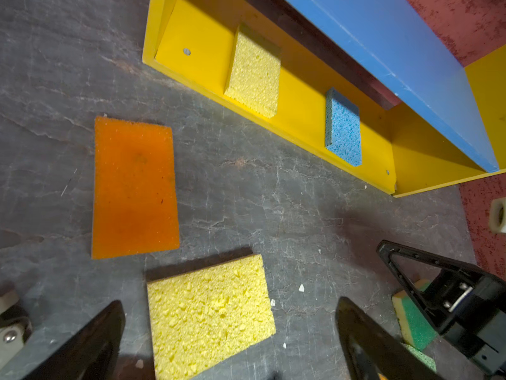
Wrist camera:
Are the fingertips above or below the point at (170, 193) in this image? below
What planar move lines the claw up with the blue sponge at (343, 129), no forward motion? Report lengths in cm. right 19.4 centimetres, up 0.7 centimetres
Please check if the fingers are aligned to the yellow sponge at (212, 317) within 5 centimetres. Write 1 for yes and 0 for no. 0
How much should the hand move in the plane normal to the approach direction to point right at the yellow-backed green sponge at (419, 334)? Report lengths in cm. right 29.3 centimetres, down 25.0 centimetres
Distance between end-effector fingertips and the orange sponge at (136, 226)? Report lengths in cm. 12.0 centimetres
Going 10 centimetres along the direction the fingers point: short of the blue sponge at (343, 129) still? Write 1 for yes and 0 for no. 1
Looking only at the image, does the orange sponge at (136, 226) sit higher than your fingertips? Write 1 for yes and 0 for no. 1
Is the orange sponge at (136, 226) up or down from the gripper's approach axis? down
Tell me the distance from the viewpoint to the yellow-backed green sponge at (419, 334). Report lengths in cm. 33.0 centimetres
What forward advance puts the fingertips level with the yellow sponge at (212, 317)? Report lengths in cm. 6.4 centimetres
